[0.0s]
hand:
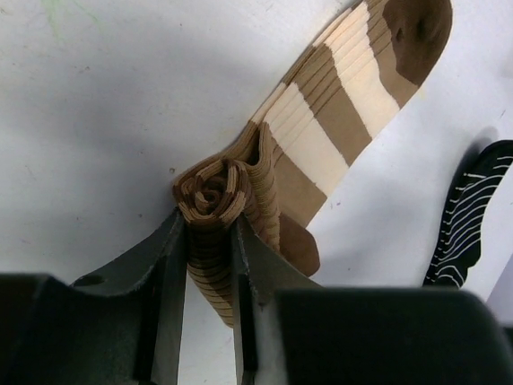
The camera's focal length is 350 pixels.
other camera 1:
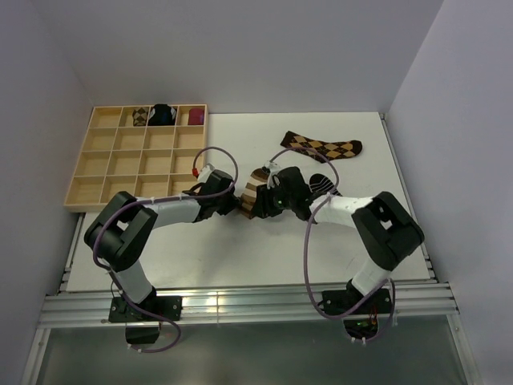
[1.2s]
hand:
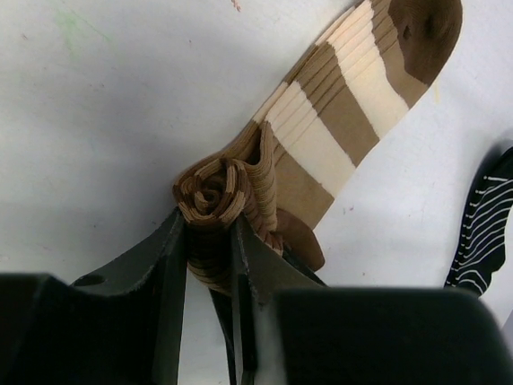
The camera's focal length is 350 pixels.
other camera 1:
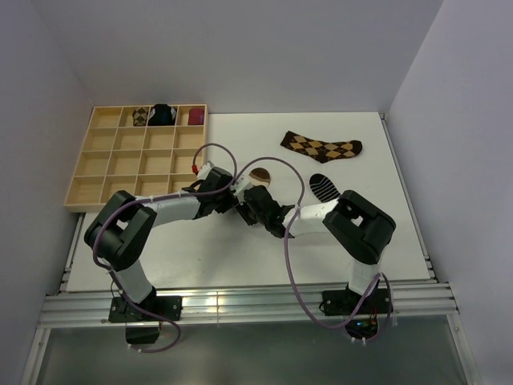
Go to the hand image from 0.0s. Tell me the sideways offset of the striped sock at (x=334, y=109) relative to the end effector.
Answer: 6.1 cm right
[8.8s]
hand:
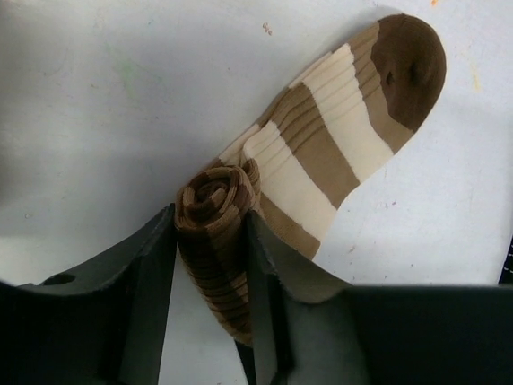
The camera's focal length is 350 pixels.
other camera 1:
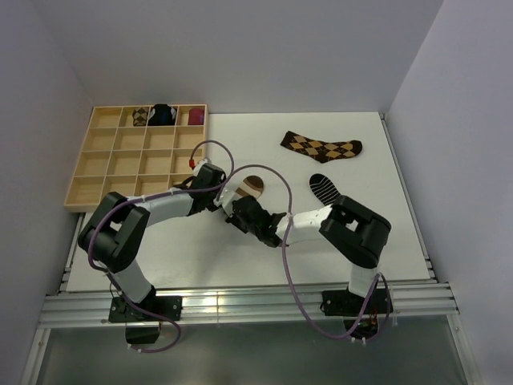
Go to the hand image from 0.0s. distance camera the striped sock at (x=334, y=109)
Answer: Approximately 18.0 cm
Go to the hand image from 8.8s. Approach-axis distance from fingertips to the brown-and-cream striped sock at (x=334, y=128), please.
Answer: Approximately 5.4 cm
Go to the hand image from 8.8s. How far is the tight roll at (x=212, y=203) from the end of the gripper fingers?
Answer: Approximately 1.8 cm
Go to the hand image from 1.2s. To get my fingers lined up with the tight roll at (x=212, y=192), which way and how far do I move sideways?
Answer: 0.1 cm right
